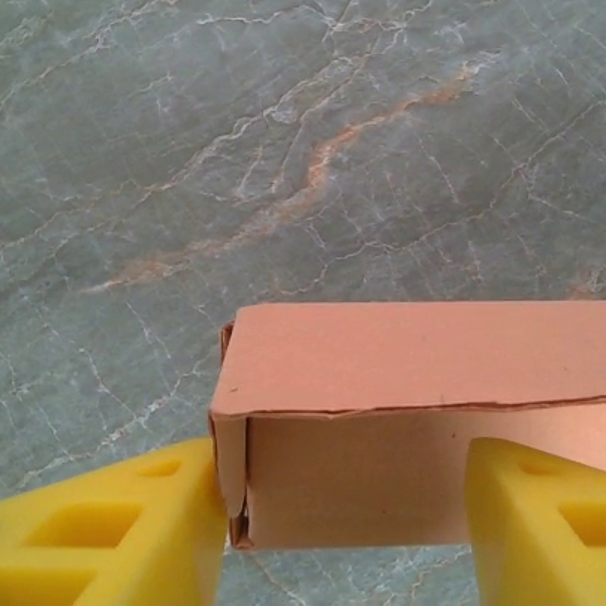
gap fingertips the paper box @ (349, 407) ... 1.7 cm
